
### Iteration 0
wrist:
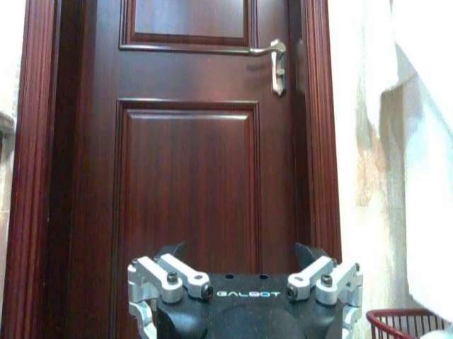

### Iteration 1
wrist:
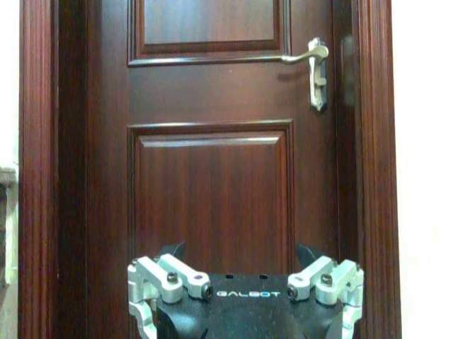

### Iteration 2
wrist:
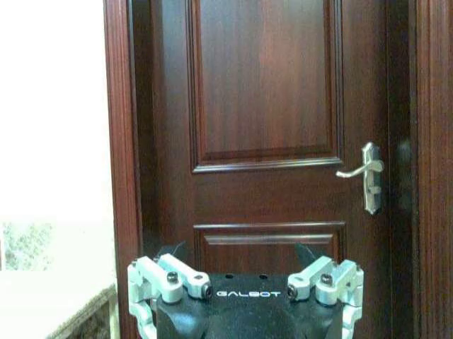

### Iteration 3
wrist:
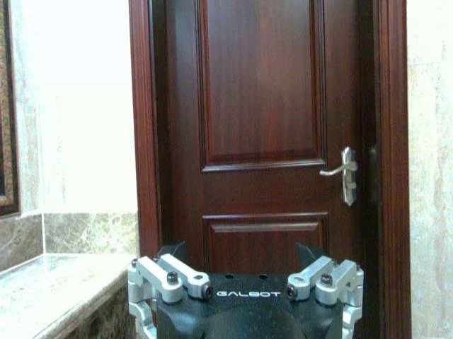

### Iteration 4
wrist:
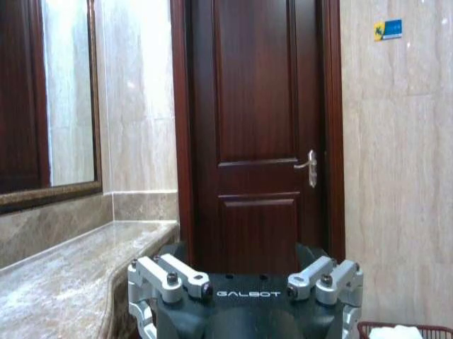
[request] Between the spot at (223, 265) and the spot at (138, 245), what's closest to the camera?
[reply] The spot at (138, 245)
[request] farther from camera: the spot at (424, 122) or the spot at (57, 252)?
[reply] The spot at (424, 122)
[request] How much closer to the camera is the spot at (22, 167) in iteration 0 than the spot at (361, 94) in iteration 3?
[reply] 8.0 inches
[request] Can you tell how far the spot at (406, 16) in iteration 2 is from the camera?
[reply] 21.4 inches
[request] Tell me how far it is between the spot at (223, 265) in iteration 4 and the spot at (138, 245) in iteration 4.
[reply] 22.0 inches
